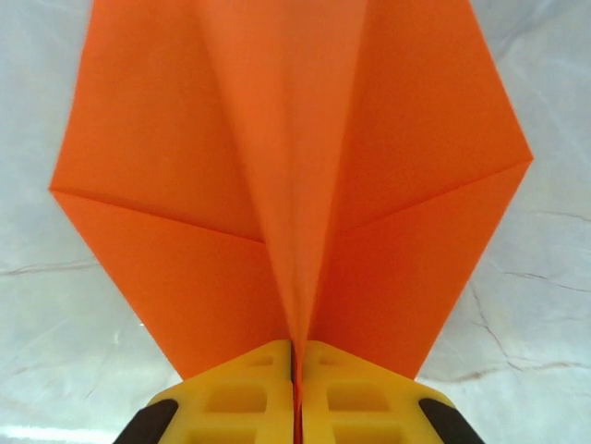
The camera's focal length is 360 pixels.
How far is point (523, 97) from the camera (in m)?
0.082
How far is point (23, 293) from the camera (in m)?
0.094
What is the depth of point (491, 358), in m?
0.099
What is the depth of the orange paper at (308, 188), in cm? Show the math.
Actual span ~ 11.2 cm
Opposite edges: (51, 188), (515, 188)
Apparent span = 515 - 51 = 464 px
Depth = focal length * actual span / apparent span = 360 * 11.2 / 464 = 8.7 cm
